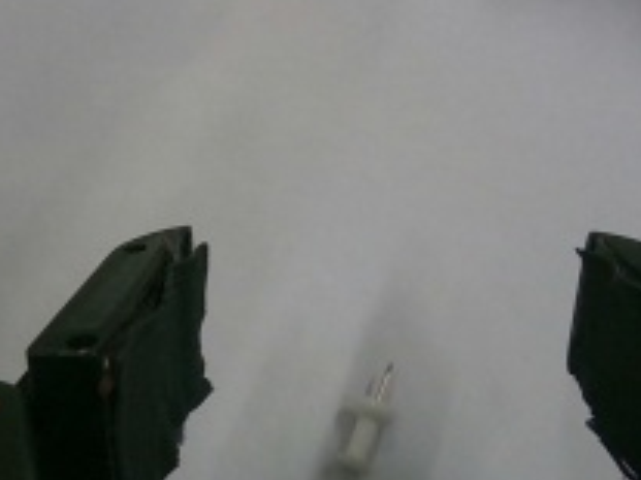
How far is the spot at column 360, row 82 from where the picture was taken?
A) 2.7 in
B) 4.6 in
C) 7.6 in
C
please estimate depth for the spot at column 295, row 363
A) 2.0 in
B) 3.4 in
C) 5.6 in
C
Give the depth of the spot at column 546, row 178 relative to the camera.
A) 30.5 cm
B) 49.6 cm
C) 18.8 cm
C
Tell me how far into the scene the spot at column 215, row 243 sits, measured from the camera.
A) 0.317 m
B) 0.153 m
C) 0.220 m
B
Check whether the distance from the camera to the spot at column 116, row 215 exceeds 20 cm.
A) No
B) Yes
A
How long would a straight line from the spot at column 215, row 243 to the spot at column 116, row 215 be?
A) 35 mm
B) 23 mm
B
